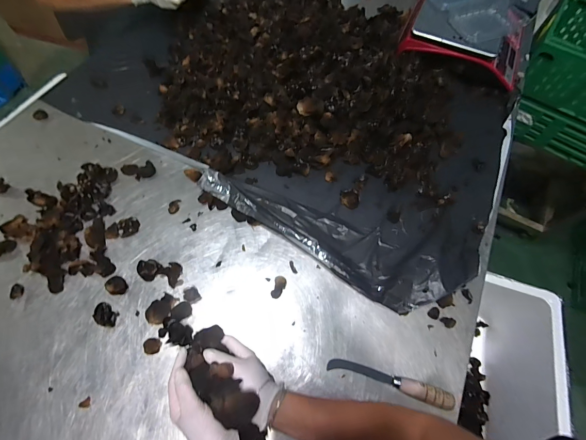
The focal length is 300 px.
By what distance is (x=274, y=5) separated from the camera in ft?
2.961

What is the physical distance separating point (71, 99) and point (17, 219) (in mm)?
342

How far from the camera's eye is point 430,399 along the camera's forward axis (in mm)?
469

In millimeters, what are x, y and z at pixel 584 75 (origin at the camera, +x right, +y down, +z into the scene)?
(885, -438, 904)

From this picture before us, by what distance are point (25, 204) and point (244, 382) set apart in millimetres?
583

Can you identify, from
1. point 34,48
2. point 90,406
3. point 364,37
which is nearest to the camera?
point 90,406

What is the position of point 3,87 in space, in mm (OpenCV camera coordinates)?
(-1694, -777, 1742)

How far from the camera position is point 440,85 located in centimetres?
80.3

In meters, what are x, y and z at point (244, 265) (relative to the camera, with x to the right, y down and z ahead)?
(-0.095, 0.090, 0.585)

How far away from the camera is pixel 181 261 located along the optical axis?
22.98 inches

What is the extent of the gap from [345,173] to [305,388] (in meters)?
0.437

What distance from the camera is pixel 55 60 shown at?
180.8 cm

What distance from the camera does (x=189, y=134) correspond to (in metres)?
0.699

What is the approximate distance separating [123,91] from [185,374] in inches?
28.22

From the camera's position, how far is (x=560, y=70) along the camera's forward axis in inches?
36.25

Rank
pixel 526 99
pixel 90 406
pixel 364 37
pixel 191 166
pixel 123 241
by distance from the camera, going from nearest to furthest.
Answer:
pixel 90 406 < pixel 123 241 < pixel 191 166 < pixel 364 37 < pixel 526 99

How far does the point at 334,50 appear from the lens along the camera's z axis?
0.722 meters

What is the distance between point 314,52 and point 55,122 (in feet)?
2.114

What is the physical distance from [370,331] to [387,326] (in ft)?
0.108

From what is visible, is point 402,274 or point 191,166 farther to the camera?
point 191,166

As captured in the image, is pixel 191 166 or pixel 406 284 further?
pixel 191 166

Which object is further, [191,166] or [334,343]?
[191,166]

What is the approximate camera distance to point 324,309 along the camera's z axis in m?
0.552
